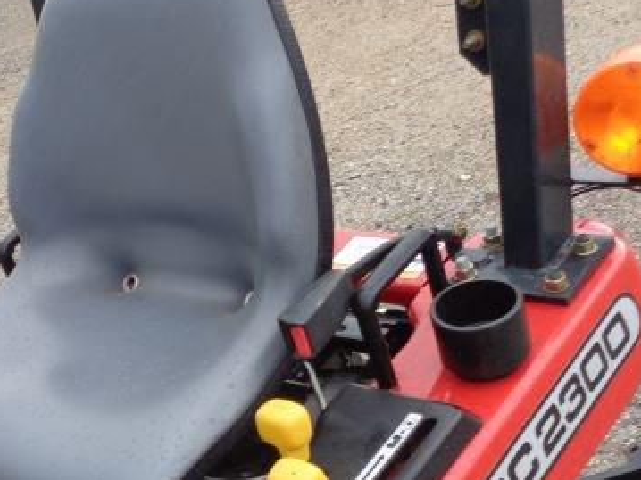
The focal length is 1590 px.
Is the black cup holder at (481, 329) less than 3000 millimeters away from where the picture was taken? yes
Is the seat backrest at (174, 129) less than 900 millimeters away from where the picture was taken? no
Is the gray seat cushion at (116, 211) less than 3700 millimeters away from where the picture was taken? yes
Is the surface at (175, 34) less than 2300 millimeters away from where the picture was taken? yes
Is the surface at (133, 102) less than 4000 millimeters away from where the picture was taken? yes
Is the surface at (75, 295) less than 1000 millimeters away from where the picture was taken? no
